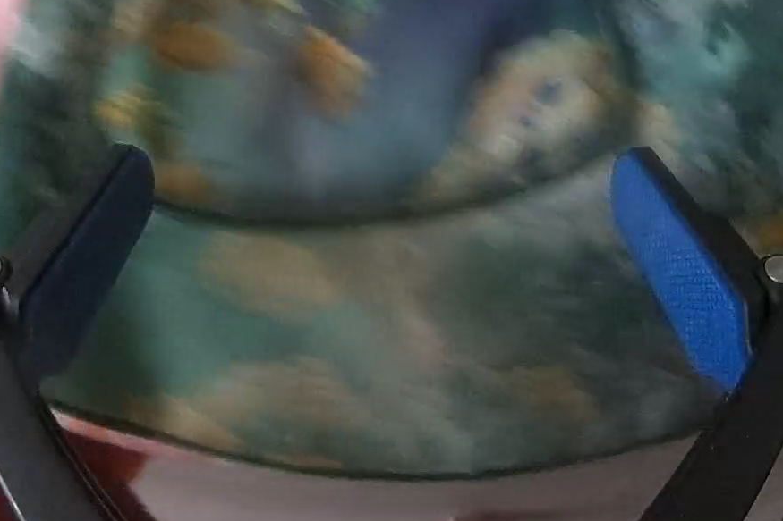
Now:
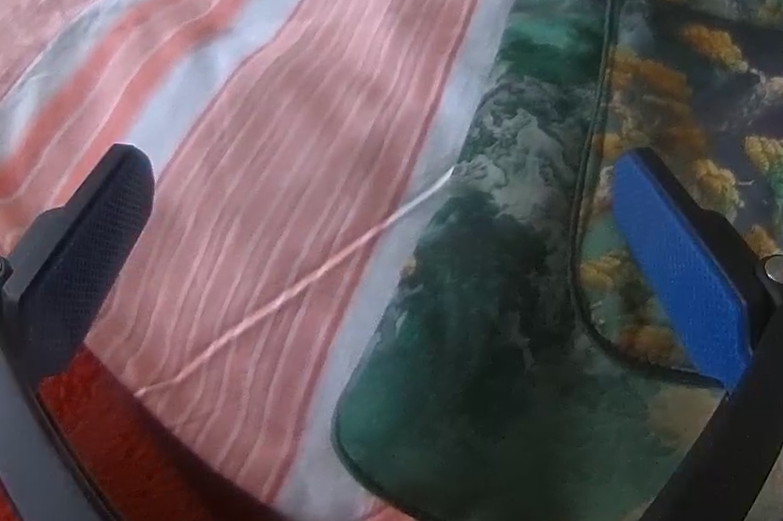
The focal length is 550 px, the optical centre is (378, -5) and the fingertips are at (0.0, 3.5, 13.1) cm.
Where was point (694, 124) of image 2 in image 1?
out of view
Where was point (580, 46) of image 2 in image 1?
out of view
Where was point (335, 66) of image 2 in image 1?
out of view
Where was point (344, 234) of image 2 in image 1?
out of view
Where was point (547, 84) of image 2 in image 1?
out of view
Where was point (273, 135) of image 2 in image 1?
out of view
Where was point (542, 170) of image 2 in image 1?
[67, 15]
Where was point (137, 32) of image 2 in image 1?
out of view
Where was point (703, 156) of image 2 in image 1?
out of view
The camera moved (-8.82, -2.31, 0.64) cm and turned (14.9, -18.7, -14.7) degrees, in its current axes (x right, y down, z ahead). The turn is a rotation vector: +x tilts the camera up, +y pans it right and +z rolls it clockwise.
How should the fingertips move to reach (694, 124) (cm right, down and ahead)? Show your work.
In image 1: out of view, so can't triangulate
Estimated depth ≈ 14.8 cm
Right of the camera ≈ 9.9 cm
Down from the camera ≈ 4.0 cm
From the fingertips = (right, down, depth) - fingertips = (9.9, 4.0, 14.8) - (0.0, 3.5, 13.1) = (9.9, 0.5, 1.7) cm
Between the fingers? no
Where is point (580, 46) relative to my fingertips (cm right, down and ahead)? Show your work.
In image 1: out of view, so can't triangulate
Estimated depth ≈ 17.7 cm
Right of the camera ≈ 6.8 cm
Down from the camera ≈ 1.7 cm
From the fingertips = (right, down, depth) - fingertips = (6.8, 1.7, 17.7) - (0.0, 3.5, 13.1) = (6.8, -1.8, 4.6) cm
Between the fingers? no
